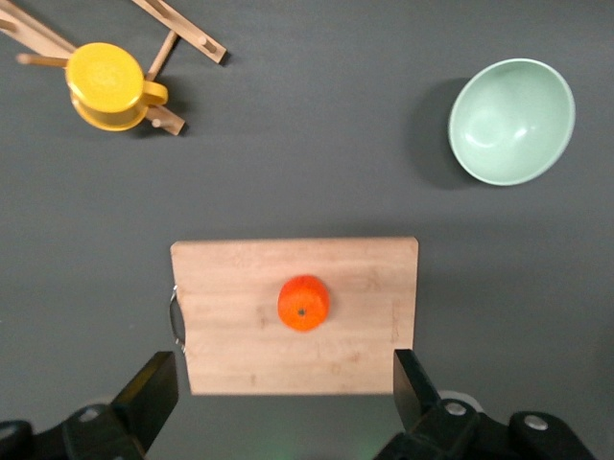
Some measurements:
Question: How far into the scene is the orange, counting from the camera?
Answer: 17.9 inches

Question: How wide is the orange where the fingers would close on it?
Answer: 2.6 inches

